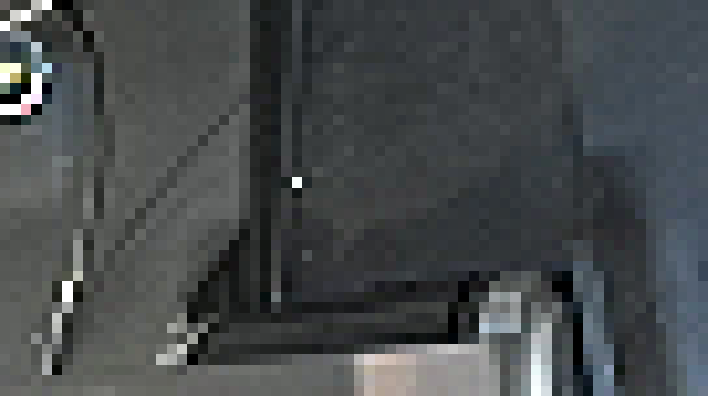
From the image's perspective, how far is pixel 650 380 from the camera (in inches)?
15.25

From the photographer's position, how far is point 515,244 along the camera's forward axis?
455mm

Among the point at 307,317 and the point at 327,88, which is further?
the point at 327,88

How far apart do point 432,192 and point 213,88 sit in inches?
5.89

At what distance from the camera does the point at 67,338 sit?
55.3cm

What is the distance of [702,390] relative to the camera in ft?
1.235

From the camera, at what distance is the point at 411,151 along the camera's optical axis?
503 millimetres

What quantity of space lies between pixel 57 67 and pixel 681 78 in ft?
1.296

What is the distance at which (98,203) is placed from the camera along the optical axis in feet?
1.845

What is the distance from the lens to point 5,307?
581 mm

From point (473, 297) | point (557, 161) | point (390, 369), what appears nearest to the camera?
point (390, 369)

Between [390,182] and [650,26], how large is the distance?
0.164 metres

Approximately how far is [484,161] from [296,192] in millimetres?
115

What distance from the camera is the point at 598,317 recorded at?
37.4 cm

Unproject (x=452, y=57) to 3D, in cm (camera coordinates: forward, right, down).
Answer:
(51.0, 5.7, -8.0)

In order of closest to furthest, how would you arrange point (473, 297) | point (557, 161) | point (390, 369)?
1. point (390, 369)
2. point (473, 297)
3. point (557, 161)

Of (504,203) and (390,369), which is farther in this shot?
(504,203)

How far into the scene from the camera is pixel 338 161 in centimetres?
52.3

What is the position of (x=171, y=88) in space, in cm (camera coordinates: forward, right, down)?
(55.9, -10.8, -6.7)

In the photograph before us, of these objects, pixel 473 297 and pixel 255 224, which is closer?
pixel 473 297

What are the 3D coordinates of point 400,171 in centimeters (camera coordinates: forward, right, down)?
(50.1, 2.7, -1.5)

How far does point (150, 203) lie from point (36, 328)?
0.101 metres

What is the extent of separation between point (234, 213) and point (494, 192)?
146mm
